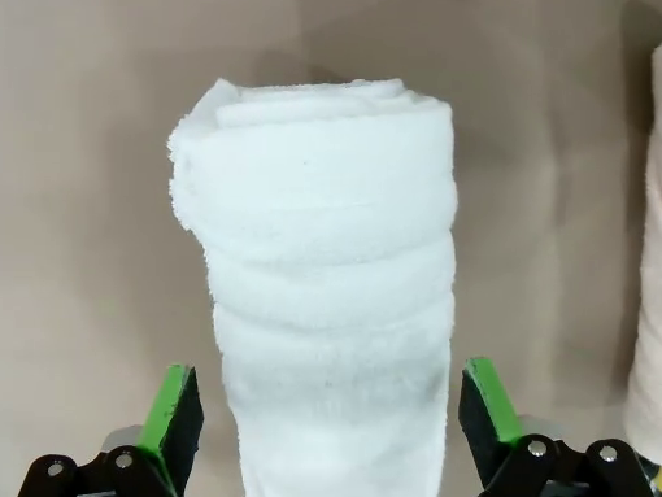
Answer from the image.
distance the point at 484,105 to the white towel near 326,312	11.3 cm
Distance (the point at 382,257, the point at 208,232)	4.6 cm
viewer distance to the white towel near 326,312	12.4 cm
the point at 382,257 depth estimate	12.2 cm
camera proximity the point at 251,236 vs the point at 647,437	The point at 251,236
range the point at 251,236 to the point at 38,349	16.4 cm
distance from camera to the point at 484,105	17.9 cm
